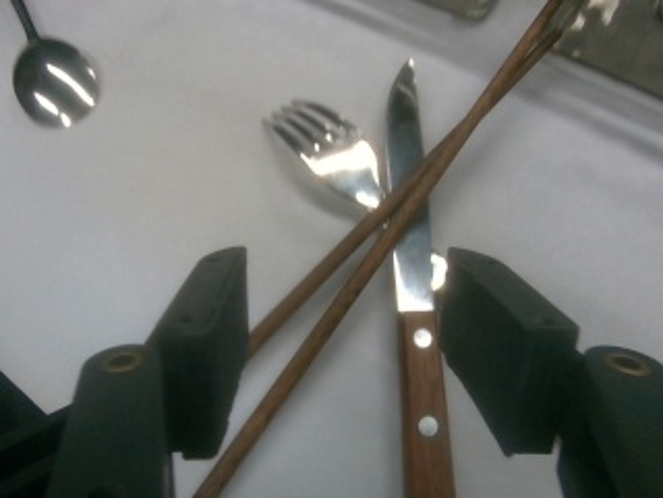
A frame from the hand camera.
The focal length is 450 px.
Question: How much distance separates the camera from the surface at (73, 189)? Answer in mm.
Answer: 188

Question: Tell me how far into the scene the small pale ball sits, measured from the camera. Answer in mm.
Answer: can't see any small pale ball

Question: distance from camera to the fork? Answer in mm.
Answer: 175

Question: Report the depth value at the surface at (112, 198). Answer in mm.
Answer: 186

